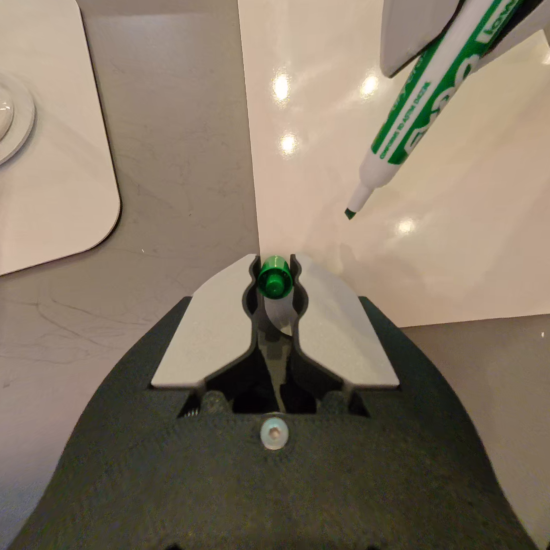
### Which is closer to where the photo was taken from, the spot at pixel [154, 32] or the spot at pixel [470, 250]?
the spot at pixel [470, 250]

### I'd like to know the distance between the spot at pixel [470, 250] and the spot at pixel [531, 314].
about 51 mm

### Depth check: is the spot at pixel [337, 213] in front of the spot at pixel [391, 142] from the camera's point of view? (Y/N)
N

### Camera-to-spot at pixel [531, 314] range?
about 140 mm

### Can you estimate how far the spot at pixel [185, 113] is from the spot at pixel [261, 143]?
about 61 mm

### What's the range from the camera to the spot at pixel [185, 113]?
about 168 mm

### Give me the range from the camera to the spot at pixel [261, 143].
about 163 mm

